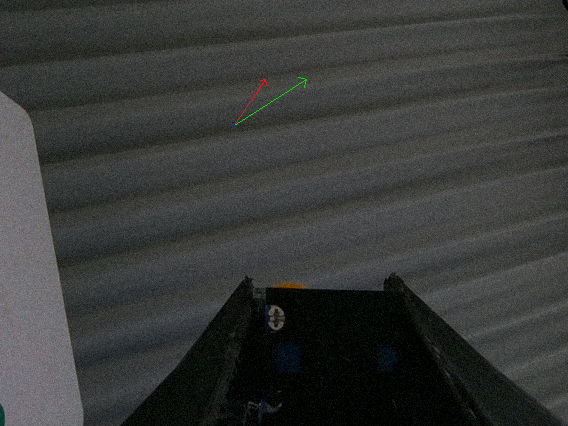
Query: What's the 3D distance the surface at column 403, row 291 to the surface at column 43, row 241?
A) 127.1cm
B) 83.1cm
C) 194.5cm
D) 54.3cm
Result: B) 83.1cm
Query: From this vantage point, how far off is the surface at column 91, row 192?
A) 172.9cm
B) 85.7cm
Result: B) 85.7cm
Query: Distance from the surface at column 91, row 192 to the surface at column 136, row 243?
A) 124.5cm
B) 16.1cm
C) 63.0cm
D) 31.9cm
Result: B) 16.1cm
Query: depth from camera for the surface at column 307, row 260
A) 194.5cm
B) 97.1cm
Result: B) 97.1cm
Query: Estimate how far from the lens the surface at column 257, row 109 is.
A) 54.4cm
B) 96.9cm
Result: B) 96.9cm
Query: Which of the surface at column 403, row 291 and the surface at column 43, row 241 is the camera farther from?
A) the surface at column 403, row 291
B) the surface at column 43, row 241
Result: B) the surface at column 43, row 241
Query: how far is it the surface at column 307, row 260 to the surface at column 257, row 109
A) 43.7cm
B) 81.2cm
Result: A) 43.7cm
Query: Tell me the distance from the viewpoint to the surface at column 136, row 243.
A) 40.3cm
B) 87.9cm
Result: B) 87.9cm
